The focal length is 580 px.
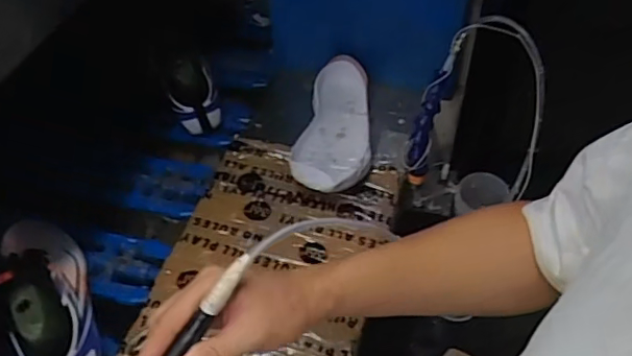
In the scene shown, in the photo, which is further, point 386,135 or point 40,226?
point 386,135

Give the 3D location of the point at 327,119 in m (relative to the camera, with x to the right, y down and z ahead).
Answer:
(0.017, -0.081, 0.816)

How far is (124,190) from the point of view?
32.04 inches

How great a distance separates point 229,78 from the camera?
3.257 feet

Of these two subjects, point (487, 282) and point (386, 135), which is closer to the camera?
point (487, 282)

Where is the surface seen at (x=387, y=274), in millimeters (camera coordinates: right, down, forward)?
(55, 74, 444)

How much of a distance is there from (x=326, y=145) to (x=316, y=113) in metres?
0.06

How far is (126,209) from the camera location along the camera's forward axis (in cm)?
81.2

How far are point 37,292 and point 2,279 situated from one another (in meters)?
0.04

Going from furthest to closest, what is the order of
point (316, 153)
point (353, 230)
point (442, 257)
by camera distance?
point (316, 153), point (353, 230), point (442, 257)

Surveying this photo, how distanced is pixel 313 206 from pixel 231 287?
1.133 ft

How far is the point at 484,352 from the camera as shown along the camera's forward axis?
0.72 meters

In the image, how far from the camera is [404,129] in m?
0.84

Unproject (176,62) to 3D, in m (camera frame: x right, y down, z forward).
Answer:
(-0.196, -0.162, 0.823)

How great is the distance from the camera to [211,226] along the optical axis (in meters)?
0.71

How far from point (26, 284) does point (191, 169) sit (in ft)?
0.92

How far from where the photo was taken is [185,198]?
2.626 ft

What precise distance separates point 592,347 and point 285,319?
205mm

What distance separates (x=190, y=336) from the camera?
15.43 inches

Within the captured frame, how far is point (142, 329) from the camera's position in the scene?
617mm

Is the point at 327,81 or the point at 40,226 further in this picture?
the point at 327,81

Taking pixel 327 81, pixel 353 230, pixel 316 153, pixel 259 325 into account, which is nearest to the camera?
pixel 259 325

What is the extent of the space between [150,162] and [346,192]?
30.4cm
